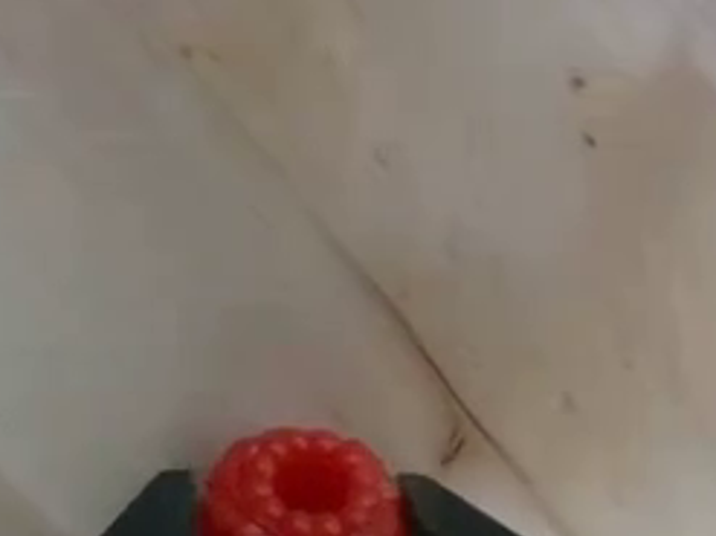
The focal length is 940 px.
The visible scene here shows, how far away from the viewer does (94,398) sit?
4.12 inches

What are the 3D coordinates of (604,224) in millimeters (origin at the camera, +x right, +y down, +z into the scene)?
(28, -5, 115)

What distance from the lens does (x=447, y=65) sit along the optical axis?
0.356 ft

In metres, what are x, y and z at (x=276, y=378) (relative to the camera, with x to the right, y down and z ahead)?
(-0.010, 0.013, 0.108)

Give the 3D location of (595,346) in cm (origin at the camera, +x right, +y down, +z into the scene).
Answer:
(2.8, 1.0, 11.7)

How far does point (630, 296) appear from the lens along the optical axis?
11.7 centimetres

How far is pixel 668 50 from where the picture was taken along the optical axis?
11.4cm

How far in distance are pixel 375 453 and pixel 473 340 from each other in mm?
18

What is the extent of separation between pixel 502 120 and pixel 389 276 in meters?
0.021

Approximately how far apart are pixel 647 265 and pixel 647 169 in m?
0.011

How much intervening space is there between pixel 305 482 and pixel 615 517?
4.4 centimetres

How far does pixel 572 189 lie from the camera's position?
0.113 m

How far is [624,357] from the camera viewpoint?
118mm

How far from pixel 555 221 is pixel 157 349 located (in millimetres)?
48

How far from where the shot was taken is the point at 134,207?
0.102 m

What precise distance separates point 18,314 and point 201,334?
2.1cm

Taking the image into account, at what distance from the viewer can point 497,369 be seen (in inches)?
4.51

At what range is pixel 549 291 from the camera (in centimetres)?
11.4
